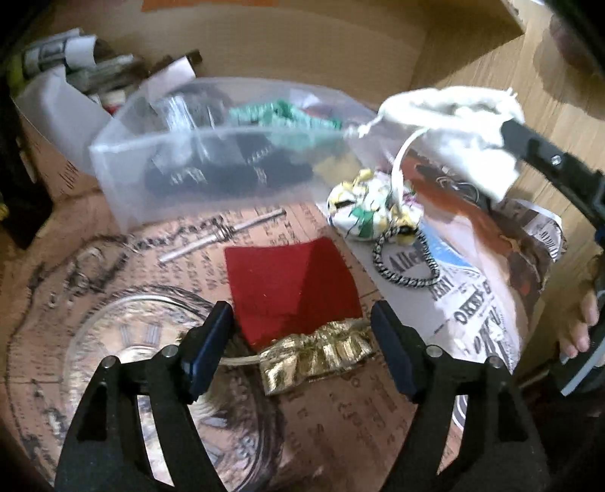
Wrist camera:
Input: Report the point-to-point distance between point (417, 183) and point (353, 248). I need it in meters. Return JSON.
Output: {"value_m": 0.183}
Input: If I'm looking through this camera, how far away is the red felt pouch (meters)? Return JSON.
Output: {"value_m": 0.137}
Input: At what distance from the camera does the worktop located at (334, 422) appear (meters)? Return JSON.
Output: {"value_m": 0.092}
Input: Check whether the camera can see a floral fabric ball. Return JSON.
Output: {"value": true}
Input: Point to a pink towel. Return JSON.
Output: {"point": null}
